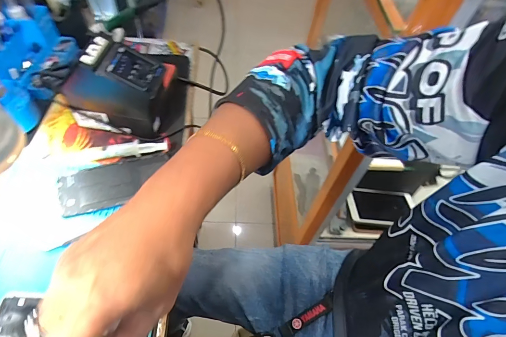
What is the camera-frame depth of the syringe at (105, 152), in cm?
43.4
